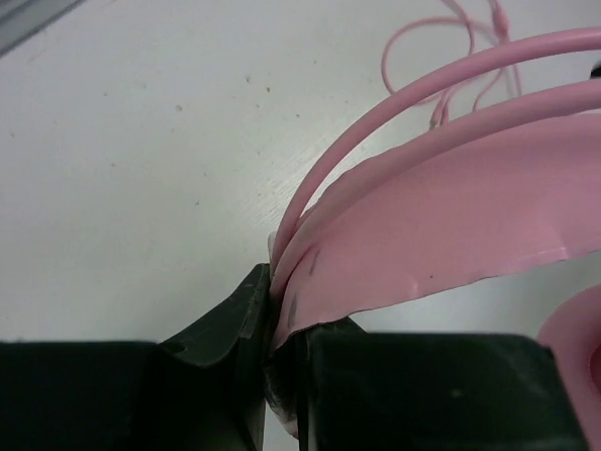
Tell me by how much the spot at pixel (400, 0) is farther from the camera than the spot at pixel (30, 395).
A) 0.49 m B) 1.06 m
Answer:
A
What is the depth value of the headband at (448, 210)?
A) 0.18 m B) 0.71 m C) 0.36 m D) 0.09 m
Answer:
D
Is the spot at pixel (104, 233) located more distant from the camera compared to the spot at pixel (340, 28)?
A) No B) Yes
Answer:
A
